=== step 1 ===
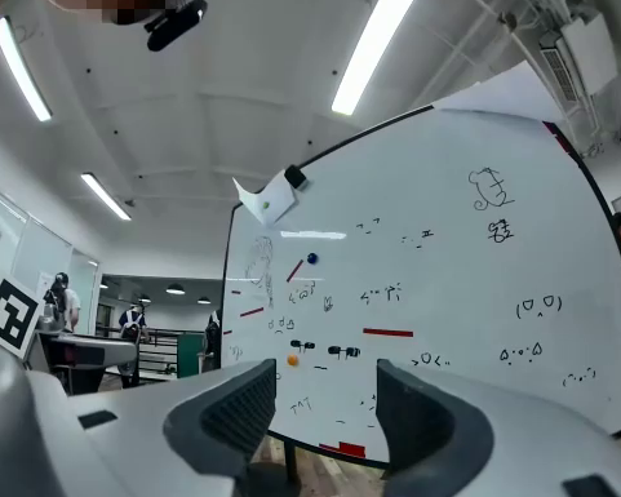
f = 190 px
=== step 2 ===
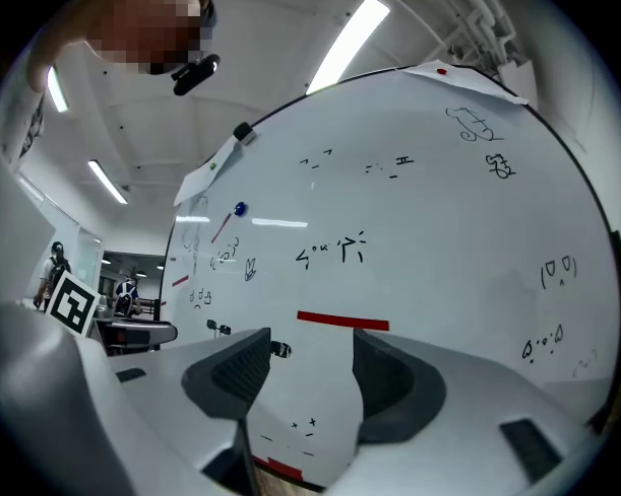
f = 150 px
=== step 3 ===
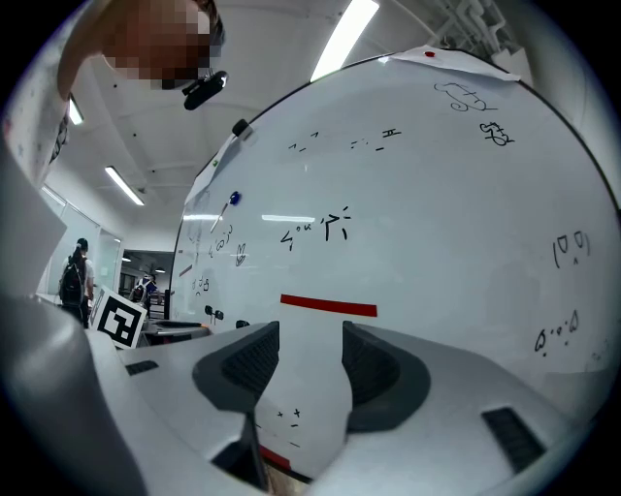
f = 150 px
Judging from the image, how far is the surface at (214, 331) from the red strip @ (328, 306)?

23.2 centimetres

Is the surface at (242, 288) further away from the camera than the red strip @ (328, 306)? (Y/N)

Y

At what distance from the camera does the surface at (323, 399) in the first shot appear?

38.2 centimetres

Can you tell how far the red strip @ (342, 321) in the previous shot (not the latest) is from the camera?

15.6 centimetres

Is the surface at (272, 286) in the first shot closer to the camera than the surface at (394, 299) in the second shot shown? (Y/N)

N

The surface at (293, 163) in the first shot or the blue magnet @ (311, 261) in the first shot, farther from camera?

The surface at (293, 163) in the first shot

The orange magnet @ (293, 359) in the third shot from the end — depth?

46.8 centimetres

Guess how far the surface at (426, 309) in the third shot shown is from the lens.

9.5 centimetres

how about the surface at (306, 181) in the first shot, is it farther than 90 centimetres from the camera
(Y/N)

N

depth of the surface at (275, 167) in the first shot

321.2 centimetres

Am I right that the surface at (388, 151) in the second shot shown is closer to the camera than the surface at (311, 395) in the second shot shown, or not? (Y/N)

N

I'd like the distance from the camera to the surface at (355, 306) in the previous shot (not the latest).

15.5 centimetres

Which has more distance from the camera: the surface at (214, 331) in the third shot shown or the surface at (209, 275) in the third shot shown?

The surface at (209, 275) in the third shot shown

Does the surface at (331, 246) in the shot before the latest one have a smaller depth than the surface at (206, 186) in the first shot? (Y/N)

Y

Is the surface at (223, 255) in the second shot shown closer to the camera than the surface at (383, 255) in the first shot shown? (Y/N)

Y

